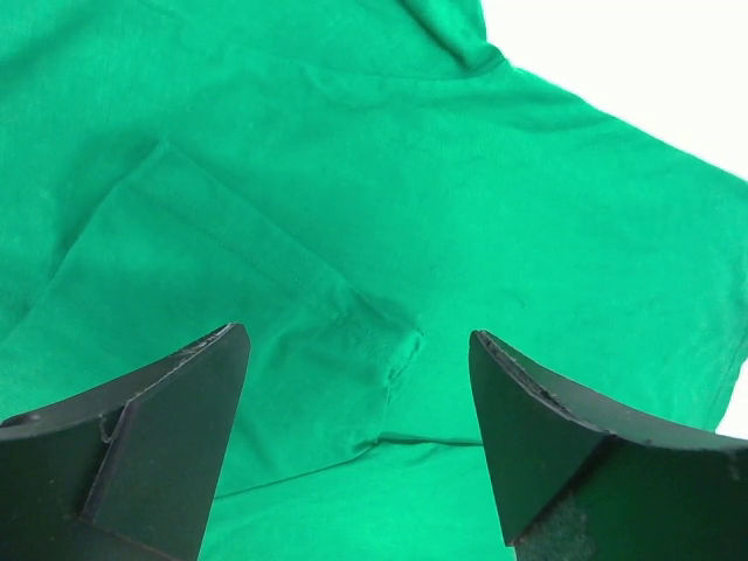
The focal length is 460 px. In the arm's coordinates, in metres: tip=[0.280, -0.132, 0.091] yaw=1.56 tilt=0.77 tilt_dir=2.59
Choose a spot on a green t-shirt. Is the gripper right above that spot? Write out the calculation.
Green t-shirt: at (339, 178)
Going straight down, the gripper lands at: (293, 289)
Gap right in the image ~ 0.023 m
Gap up in the image ~ 0.050 m
Image right, in the arm's axes = (cos(yaw), sin(yaw)) = (cos(1.56), sin(1.56)) = (0.011, 1.000)
Image up, in the arm's axes = (-sin(yaw), cos(yaw)) = (-1.000, 0.011)
Move = gap right * image right + gap up * image up = 0.023 * (0.011, 1.000) + 0.050 * (-1.000, 0.011) = (-0.050, 0.024) m
Goal = tip + move = (0.280, -0.132) + (-0.050, 0.024) = (0.230, -0.108) m
Distance to move = sqrt((-0.050)**2 + 0.024**2) = 0.055 m
Lined up (within 0.02 m)? 0.055 >= 0.02, so no
